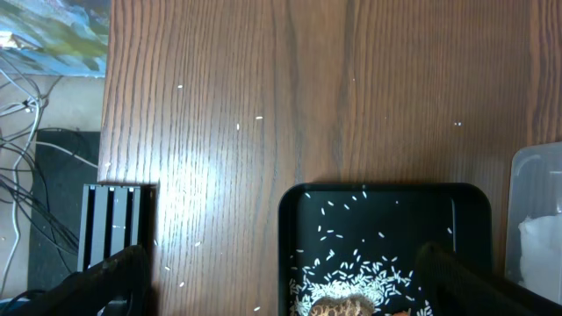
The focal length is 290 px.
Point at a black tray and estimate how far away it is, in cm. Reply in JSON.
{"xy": [413, 211], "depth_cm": 28.7}
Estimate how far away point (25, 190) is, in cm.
113.6
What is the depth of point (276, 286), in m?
0.291
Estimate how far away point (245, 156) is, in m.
0.298
